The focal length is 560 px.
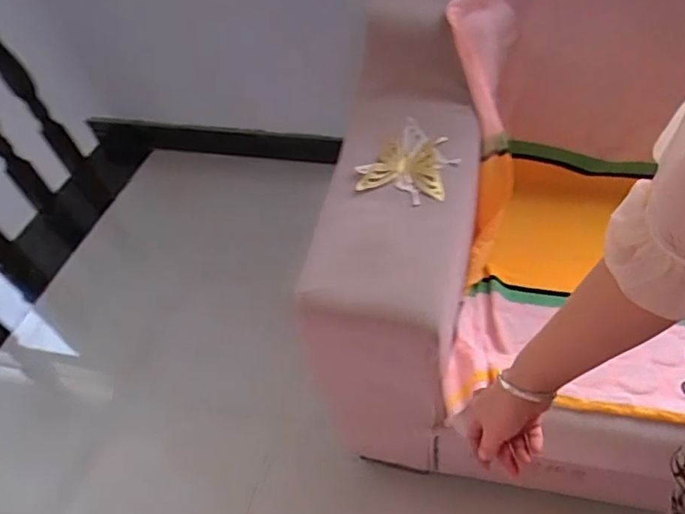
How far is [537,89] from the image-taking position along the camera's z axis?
37.20 inches

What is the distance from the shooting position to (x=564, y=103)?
0.948 metres

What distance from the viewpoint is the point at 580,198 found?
1032 millimetres

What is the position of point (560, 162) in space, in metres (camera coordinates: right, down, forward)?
(0.427, -0.185, 1.033)

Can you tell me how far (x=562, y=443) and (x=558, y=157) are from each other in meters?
0.527

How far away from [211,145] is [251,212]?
0.460 metres

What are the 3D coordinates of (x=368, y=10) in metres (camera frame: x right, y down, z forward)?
(0.048, -0.423, 0.934)

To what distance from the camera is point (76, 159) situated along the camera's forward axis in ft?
7.687

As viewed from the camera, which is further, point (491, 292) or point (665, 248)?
point (491, 292)

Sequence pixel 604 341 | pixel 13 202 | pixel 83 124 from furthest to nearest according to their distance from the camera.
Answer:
pixel 83 124 > pixel 13 202 > pixel 604 341

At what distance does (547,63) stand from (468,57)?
143 millimetres

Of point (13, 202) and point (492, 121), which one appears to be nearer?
point (492, 121)

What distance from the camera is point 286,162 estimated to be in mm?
2073

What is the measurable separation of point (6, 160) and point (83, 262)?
1.412 feet

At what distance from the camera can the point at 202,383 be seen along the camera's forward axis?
1.691m

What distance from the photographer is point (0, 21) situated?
1.946 meters

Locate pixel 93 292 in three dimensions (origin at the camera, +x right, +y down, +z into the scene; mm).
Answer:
(-934, 131, 2270)

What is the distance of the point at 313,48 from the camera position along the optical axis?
1.082m

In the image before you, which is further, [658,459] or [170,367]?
[170,367]

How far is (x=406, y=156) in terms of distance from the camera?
87.8cm

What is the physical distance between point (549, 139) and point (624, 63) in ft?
0.594

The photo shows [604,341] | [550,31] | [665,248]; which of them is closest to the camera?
[665,248]

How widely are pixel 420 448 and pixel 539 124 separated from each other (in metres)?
0.653
